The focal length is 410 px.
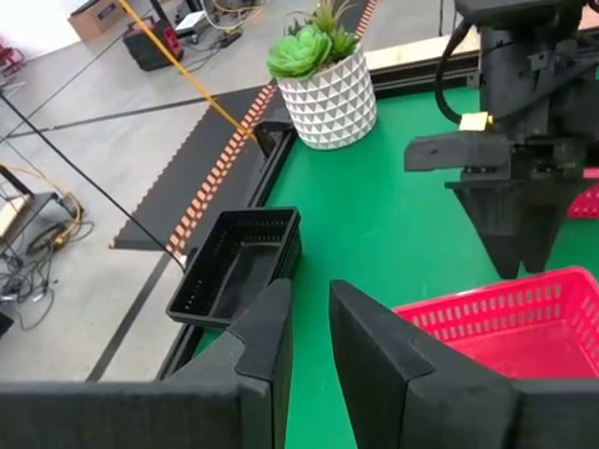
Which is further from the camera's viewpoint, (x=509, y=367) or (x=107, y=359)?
(x=107, y=359)

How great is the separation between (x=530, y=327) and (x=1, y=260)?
116.73 inches

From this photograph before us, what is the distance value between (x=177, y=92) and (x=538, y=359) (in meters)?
3.691

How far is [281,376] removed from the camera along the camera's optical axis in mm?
68

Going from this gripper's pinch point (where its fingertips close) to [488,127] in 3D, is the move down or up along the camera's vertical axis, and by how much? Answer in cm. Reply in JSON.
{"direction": "up", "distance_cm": 8.2}

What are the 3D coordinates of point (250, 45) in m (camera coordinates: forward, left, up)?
(3.671, 0.455, 1.635)

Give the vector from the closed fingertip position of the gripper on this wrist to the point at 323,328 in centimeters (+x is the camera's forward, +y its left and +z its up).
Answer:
(31.4, -2.0, -8.9)

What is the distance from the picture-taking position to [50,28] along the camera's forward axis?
18.367 feet

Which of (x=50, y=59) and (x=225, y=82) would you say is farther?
(x=50, y=59)

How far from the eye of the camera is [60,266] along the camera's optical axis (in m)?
2.363

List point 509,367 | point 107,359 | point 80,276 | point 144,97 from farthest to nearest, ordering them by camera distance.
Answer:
point 144,97 > point 80,276 > point 107,359 > point 509,367

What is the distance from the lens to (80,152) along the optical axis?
345.2 cm

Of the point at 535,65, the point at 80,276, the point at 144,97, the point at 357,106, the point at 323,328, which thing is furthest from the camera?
the point at 144,97

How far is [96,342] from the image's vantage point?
1.820 meters

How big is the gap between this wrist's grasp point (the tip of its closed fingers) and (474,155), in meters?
0.172

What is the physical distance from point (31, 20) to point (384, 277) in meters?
7.016

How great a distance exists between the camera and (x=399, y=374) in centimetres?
6.3

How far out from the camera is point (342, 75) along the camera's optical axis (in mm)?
548

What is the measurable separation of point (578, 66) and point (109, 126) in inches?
155.92

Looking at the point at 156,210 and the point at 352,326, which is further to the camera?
the point at 156,210

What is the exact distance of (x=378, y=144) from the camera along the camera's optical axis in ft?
1.968

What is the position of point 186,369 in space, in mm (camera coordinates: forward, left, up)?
(61, 17, -22)

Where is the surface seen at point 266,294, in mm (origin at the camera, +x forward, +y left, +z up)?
(93, 8, -16)

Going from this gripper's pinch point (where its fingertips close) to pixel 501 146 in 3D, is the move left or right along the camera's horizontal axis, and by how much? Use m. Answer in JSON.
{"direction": "right", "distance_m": 0.114}

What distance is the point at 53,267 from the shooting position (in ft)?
7.827

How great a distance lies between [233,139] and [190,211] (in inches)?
25.59

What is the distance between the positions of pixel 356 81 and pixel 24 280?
99.66 inches
